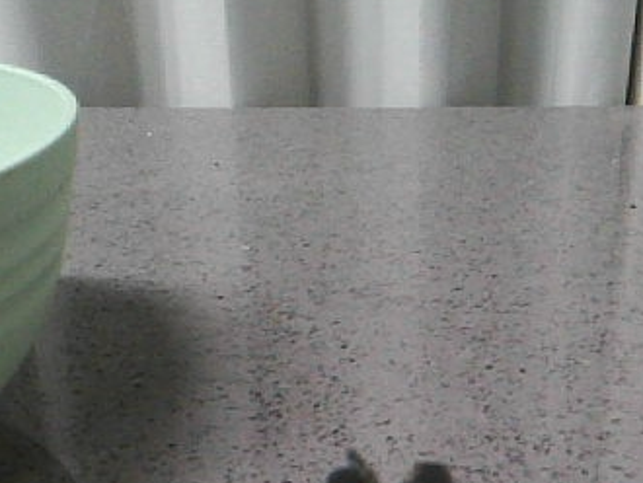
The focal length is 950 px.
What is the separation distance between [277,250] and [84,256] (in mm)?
83

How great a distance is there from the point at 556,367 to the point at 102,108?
46.9 centimetres

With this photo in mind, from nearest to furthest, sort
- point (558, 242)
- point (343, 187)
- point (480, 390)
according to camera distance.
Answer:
point (480, 390), point (558, 242), point (343, 187)

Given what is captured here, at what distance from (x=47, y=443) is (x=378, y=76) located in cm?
43.1

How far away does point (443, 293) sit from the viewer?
377 mm

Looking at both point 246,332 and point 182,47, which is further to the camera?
point 182,47

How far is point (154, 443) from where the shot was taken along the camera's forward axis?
286 millimetres

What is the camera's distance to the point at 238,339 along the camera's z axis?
34.6 cm

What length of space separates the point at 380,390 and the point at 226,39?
15.42 inches

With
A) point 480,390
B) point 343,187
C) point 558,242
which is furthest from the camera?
point 343,187

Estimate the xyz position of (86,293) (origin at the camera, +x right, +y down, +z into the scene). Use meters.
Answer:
(-0.093, 0.021, 0.386)

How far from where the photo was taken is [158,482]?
10.55 inches

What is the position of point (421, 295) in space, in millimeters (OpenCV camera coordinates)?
(40, 21, 376)

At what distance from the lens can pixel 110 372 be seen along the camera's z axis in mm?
326

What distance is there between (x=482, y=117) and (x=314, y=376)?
348 millimetres

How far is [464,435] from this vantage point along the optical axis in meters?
0.284

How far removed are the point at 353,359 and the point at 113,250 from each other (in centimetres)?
14.6

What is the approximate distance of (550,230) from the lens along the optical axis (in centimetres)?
43.6

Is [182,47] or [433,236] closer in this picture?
[433,236]

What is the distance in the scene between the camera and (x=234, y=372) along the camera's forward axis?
0.323 meters

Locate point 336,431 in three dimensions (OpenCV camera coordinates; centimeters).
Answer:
(0.4, 5.8, 28.9)

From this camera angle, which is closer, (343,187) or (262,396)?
(262,396)

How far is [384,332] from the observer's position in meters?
0.347
